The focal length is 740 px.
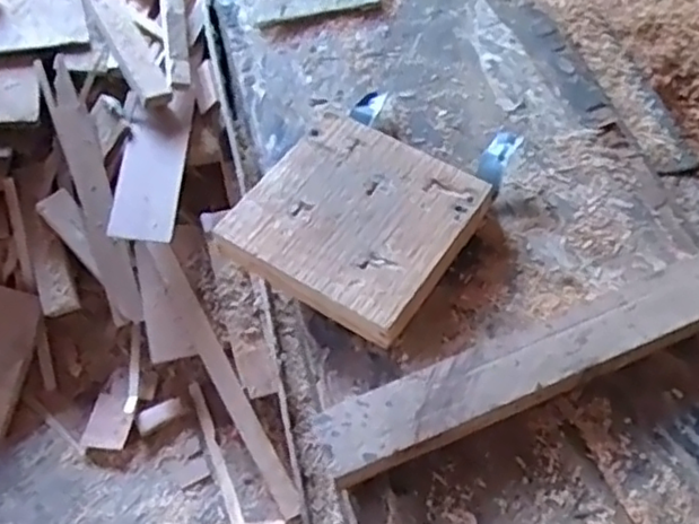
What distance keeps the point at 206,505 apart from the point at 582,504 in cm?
89.6

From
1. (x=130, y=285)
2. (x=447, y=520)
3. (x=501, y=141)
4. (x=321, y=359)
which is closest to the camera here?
(x=447, y=520)

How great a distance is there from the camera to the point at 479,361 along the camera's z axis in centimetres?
63.8

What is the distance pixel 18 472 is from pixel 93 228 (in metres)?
0.48

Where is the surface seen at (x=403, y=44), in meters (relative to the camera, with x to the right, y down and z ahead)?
(0.068, -0.274, 0.933)

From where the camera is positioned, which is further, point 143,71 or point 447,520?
point 143,71

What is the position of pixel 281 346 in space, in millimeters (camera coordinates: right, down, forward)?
(-101, 125, 1105)

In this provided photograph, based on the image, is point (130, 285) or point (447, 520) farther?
point (130, 285)

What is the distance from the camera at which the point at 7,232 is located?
58.66 inches

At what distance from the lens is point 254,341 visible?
1.37 meters

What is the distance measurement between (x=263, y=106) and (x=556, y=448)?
51.8 centimetres

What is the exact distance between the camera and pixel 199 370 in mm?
1451

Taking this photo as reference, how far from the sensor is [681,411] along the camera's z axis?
639 millimetres

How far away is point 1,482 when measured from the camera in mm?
1383

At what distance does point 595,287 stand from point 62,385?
3.680ft

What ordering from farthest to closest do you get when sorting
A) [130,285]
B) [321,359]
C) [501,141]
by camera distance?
[130,285] > [501,141] > [321,359]

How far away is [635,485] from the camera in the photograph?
23.96 inches

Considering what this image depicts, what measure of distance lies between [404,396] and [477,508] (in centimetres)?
10.7

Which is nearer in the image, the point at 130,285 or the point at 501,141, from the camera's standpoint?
the point at 501,141

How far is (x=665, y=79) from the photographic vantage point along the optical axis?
3.704 ft

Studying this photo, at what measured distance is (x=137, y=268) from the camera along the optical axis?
1.45 m

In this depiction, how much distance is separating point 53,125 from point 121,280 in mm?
354

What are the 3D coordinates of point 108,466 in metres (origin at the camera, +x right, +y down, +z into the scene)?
(-0.449, 0.383, 1.386)
